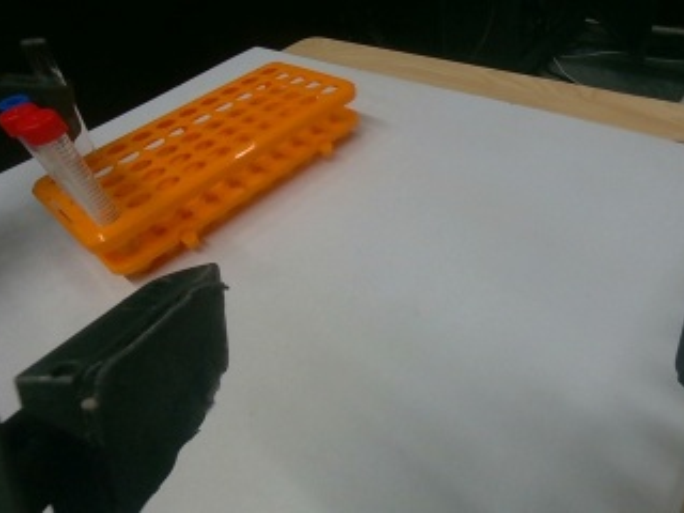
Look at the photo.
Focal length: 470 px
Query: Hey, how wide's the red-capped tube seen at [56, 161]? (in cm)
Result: 2.3 centimeters
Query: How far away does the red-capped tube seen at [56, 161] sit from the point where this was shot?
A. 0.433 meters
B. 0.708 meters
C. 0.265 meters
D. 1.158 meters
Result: C. 0.265 meters
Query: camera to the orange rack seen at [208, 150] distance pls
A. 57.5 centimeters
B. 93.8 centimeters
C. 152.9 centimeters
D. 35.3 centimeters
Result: D. 35.3 centimeters
